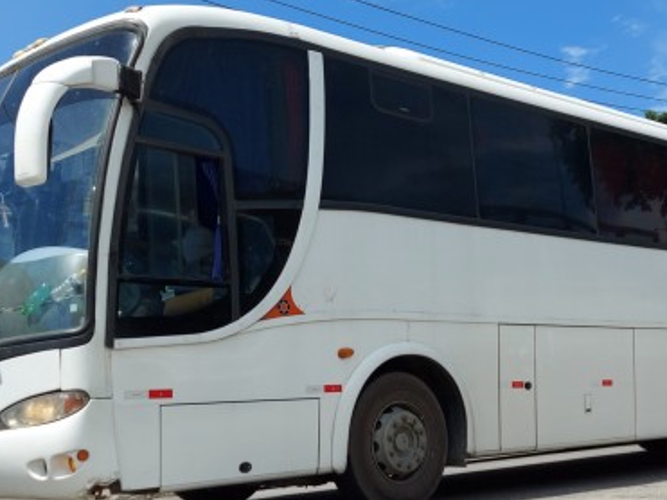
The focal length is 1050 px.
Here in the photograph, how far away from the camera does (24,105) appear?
587 centimetres

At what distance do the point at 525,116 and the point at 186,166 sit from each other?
3939 millimetres

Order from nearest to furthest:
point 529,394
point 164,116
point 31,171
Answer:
point 31,171, point 164,116, point 529,394

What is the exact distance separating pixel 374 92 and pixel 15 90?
8.78 ft

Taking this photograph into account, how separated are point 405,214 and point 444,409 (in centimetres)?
162

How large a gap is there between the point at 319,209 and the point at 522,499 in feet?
10.4

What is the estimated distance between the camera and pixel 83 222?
21.4 ft

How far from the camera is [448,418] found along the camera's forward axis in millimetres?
8511

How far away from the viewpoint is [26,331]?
6.51 metres

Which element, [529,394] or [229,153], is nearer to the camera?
[229,153]

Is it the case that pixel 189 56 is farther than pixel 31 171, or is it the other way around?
pixel 189 56

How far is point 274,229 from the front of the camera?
7.32 m

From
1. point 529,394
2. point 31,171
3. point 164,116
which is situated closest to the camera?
point 31,171

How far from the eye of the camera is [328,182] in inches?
305

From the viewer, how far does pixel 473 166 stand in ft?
29.4

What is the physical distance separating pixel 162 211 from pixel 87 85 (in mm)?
924

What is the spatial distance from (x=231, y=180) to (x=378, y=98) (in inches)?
69.7

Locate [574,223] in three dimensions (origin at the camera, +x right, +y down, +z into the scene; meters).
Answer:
(2.28, -0.25, 9.89)

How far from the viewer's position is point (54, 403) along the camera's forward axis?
247 inches

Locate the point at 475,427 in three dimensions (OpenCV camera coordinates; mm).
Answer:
(1160, 1447, 8538)

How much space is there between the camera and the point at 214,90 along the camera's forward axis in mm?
7184

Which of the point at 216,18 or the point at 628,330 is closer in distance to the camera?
the point at 216,18

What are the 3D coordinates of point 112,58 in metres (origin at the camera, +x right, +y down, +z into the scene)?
(-1.41, -1.22, 6.83)
